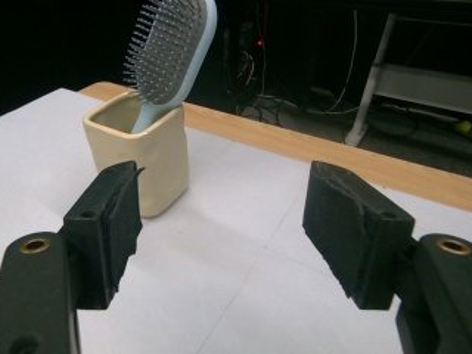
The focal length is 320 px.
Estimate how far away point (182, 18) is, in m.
0.287
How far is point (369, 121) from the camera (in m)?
1.786
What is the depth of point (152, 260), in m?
0.307
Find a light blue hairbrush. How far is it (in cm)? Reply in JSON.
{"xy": [177, 22], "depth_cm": 29.0}
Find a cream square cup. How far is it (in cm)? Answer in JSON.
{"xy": [155, 148], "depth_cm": 29.8}
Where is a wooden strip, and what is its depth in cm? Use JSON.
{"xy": [465, 193], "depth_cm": 37.6}
